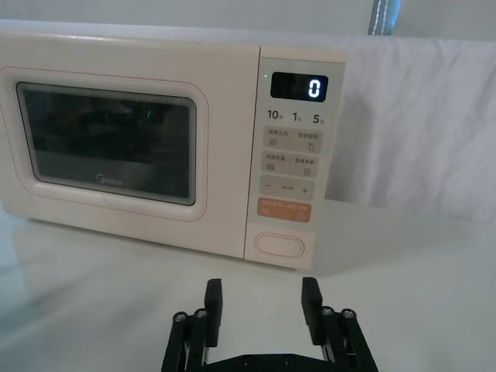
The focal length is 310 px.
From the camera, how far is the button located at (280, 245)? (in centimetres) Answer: 35 cm.
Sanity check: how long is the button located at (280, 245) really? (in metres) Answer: Maybe 0.06 m.
